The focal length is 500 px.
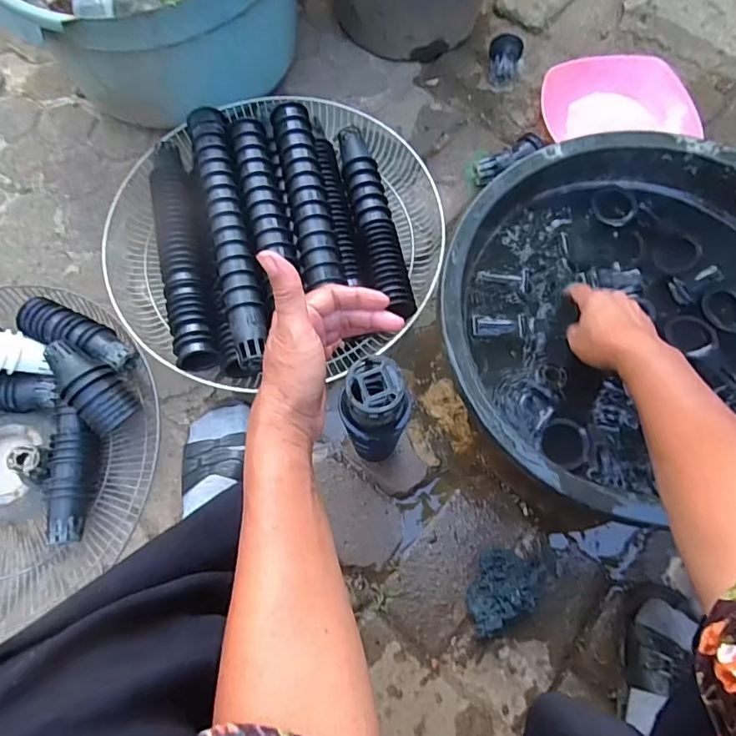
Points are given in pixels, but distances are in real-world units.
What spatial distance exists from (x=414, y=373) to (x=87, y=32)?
0.552 meters

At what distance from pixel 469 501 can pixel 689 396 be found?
12.50 inches

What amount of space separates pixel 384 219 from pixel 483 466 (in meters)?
0.342

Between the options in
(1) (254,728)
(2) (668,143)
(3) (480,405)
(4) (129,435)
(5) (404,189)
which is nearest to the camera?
(1) (254,728)

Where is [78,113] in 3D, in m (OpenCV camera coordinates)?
(-0.458, -0.403, 0.785)

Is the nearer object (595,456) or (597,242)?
(595,456)

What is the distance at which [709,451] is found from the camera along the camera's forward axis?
30.7cm

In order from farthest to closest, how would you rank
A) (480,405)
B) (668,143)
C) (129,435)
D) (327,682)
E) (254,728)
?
(129,435), (668,143), (480,405), (327,682), (254,728)

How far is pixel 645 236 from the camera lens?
587 millimetres

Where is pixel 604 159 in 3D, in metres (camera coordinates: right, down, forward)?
(0.273, -0.241, 0.575)

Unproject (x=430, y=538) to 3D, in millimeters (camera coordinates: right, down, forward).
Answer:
(75, 207, 603)

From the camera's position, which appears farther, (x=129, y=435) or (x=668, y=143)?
(x=129, y=435)

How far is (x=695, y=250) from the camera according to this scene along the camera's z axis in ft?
1.887

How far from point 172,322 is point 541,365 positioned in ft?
1.401

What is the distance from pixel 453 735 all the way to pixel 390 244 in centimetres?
56.7

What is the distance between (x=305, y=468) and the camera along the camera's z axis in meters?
0.306

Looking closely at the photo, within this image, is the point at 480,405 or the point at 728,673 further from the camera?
the point at 480,405

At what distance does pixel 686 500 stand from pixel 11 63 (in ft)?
3.588

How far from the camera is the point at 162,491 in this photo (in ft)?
2.005

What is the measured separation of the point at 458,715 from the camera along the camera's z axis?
540mm

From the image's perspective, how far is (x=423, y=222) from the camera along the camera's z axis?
0.707 meters

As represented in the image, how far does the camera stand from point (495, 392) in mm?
513

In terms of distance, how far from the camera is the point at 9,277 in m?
0.711
